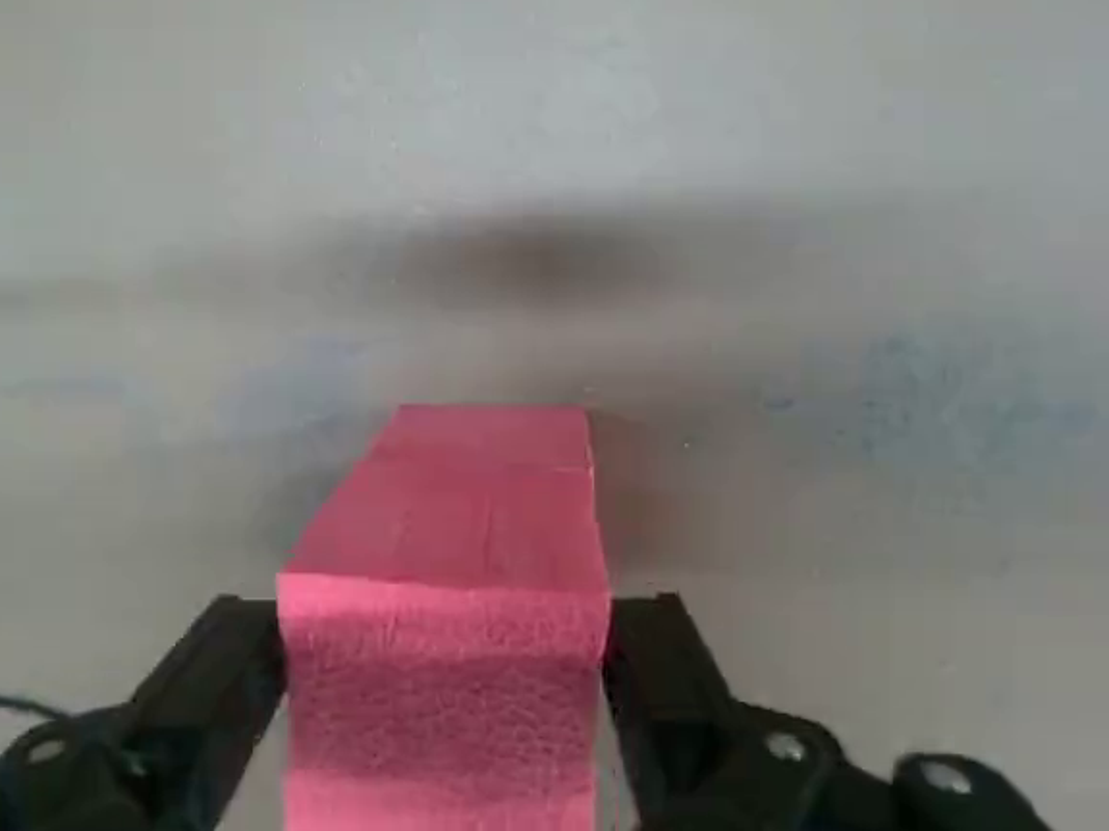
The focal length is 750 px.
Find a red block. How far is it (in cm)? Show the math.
Pixel: (442, 590)
Edge pixels: (282, 618), (606, 618)
Apparent size = 606 - 282 = 324 px
Real size ≈ 5.2 cm
Distance from the camera = focal length * real size / apparent size = 750 * 5.2 / 324 = 12.0 cm
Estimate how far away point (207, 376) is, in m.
0.249
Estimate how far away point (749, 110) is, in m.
0.221
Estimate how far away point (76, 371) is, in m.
0.251
